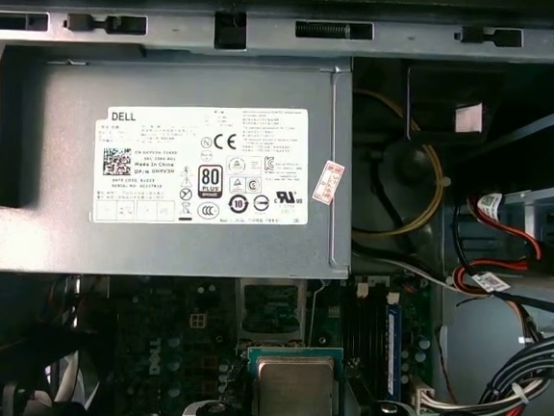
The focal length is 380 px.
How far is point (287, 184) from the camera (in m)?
0.139
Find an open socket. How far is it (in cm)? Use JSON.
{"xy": [271, 306], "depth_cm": 27.8}
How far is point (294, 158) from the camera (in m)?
0.139
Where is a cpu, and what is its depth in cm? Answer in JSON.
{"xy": [294, 397], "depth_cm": 14.7}
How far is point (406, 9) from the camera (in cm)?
13.0
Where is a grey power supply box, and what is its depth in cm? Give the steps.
Position in the image: (197, 168)
Edge pixels: (22, 161), (350, 167)
Size in pixels = √((350 − 22)² + (167 − 161)²) = 328 px
True size ≈ 11.9 cm
Depth = focal length × true size / size in pixels = 380 × 11.9 / 328 = 13.8 cm
